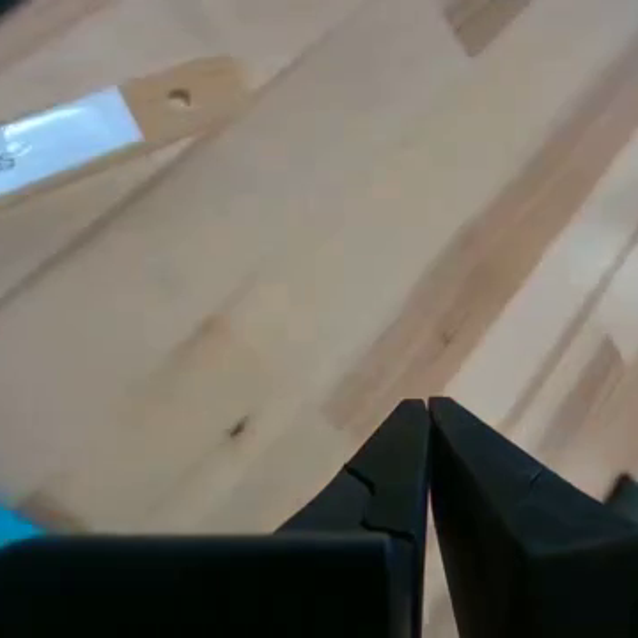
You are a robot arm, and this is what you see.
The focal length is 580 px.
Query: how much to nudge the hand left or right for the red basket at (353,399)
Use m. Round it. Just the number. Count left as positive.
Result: Not in frame
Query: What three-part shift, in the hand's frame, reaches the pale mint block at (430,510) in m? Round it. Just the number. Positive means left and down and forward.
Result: No pale mint block visible
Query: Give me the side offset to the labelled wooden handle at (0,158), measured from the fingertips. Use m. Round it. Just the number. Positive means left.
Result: 0.08
